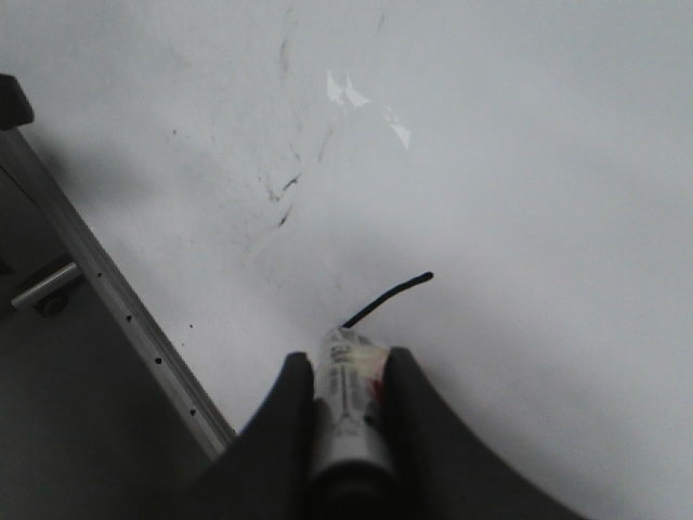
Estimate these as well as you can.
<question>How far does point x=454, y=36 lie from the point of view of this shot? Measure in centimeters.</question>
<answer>The camera is 17.5 centimeters from point x=454, y=36.</answer>
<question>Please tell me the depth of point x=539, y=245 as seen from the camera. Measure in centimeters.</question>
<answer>Estimated at 16.4 centimeters.</answer>
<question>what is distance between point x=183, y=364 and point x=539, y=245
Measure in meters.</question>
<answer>approx 0.176 meters</answer>
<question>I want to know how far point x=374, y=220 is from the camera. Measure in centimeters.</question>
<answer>It's 19.5 centimeters away.</answer>
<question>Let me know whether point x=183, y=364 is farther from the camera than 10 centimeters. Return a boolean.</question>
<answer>True</answer>
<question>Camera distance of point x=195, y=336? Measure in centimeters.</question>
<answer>The depth is 25.0 centimeters.</answer>
